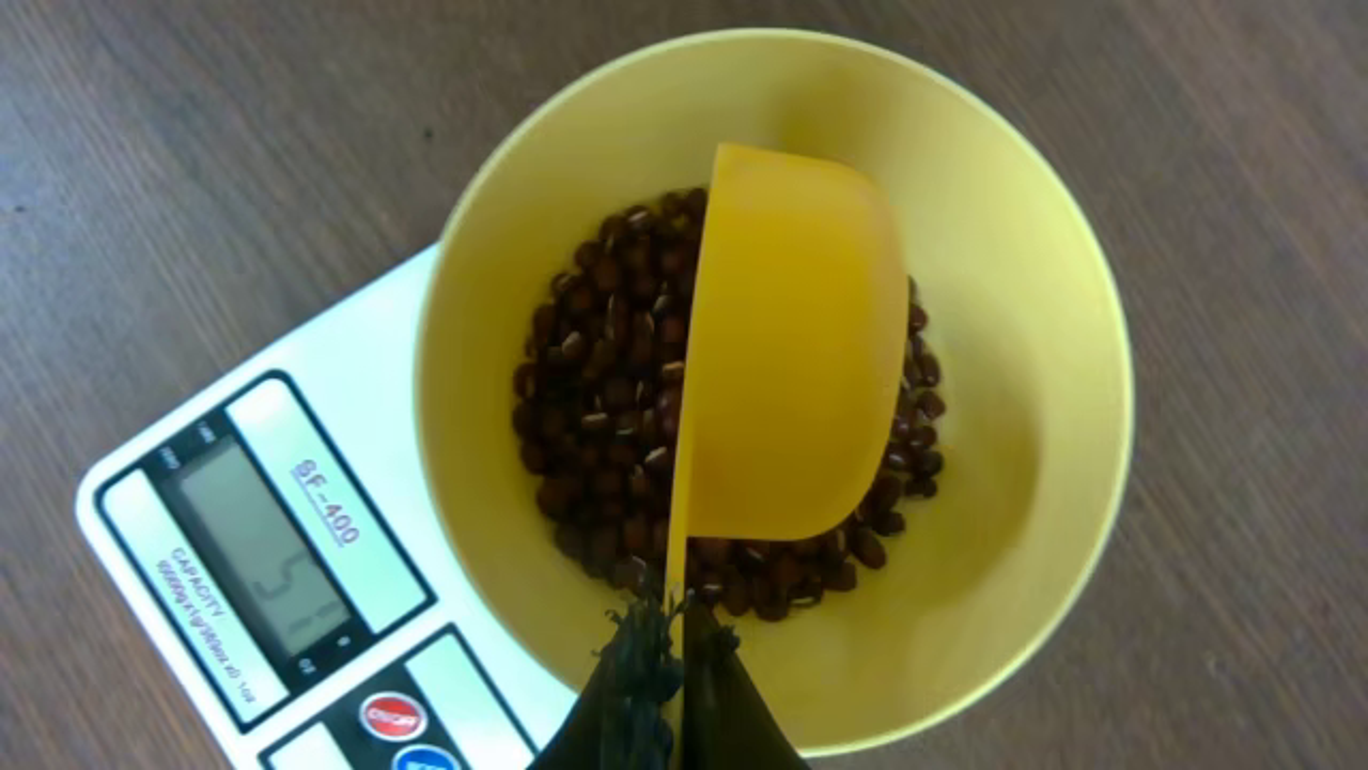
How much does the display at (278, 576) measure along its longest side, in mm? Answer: It's 52 mm long.
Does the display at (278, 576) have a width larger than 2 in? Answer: No
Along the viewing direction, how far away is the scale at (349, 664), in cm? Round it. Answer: Estimated at 16 cm.
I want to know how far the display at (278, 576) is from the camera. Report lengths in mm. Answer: Around 164 mm.
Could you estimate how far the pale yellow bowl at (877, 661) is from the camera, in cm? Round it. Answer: It's roughly 13 cm from the lens.
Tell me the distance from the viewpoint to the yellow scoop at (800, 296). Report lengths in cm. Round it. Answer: Close to 11 cm.
